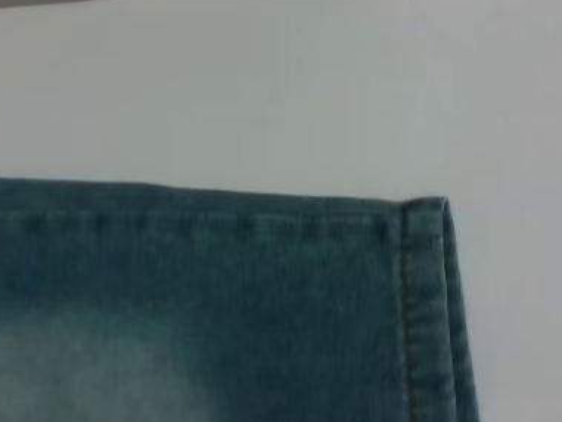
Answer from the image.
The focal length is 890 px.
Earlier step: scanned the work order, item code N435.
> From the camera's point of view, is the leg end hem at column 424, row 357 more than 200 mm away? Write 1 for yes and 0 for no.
1
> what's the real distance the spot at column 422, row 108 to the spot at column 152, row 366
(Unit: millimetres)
The straight-line distance between the spot at column 422, row 108 and the spot at column 152, row 366 is 162 mm.
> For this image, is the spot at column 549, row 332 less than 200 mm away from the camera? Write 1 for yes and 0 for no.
0
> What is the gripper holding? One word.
Nothing
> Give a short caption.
Blue denim garment on a pale surface
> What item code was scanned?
N435
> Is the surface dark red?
No, it's whitish
